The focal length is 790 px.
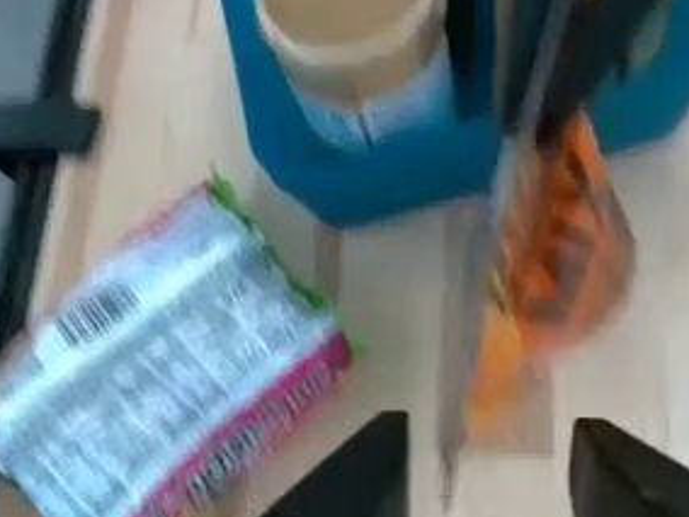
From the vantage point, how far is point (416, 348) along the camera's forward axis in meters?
0.322

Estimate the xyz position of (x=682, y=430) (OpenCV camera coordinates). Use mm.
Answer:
(130, 66, 287)

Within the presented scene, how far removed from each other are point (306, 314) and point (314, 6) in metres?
0.109

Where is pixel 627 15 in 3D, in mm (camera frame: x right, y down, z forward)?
(39, -34, 108)

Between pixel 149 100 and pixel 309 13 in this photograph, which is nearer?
pixel 309 13

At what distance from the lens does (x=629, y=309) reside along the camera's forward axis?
12.15 inches

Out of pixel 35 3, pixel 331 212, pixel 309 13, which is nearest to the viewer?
pixel 309 13

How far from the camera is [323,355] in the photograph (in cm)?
29.4

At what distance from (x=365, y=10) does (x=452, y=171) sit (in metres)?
0.082

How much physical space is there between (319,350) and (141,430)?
69 millimetres

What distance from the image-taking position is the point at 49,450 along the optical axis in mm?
285

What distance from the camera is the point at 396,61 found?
0.253m

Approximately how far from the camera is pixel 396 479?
8.3 centimetres

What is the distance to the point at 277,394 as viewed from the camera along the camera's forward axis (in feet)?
0.956

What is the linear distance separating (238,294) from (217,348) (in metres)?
0.023

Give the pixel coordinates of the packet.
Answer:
(547,265)

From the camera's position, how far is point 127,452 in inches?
11.10

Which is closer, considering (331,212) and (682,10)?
(682,10)
